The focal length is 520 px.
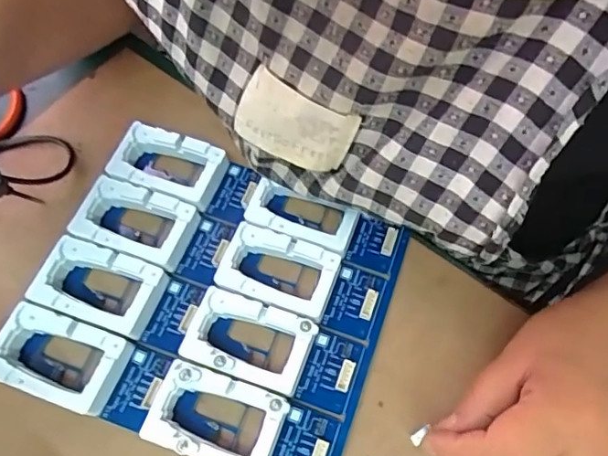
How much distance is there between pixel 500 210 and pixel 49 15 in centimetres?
26.4

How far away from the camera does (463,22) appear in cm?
19.1

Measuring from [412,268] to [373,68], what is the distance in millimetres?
135

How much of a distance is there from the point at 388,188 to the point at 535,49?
3.42 inches

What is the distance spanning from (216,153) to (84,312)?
0.116m

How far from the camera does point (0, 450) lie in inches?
11.06

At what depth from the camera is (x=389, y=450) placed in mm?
269

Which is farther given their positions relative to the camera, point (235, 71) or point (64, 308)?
point (64, 308)

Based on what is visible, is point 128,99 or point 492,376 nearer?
point 492,376

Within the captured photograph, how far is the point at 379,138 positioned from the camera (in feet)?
0.801

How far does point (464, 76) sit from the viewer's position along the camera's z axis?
0.210 meters

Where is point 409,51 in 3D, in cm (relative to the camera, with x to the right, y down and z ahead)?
(4.3, -7.2, 20.5)

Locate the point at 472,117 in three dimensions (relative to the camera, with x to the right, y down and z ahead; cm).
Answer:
(6.9, -4.6, 20.6)

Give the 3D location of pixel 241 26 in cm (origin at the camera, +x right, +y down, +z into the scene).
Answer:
(-2.9, -9.5, 24.4)

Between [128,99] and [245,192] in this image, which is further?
[128,99]

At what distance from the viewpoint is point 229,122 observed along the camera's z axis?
0.890ft

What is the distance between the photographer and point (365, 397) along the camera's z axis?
0.280 metres

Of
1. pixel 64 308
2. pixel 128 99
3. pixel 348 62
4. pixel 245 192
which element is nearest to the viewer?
pixel 348 62

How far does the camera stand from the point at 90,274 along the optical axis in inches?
12.24

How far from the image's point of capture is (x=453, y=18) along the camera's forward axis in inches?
7.56

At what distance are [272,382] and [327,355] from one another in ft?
0.113

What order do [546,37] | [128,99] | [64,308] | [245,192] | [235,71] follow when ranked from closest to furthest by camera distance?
[546,37]
[235,71]
[64,308]
[245,192]
[128,99]

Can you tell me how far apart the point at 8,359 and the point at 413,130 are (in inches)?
9.21
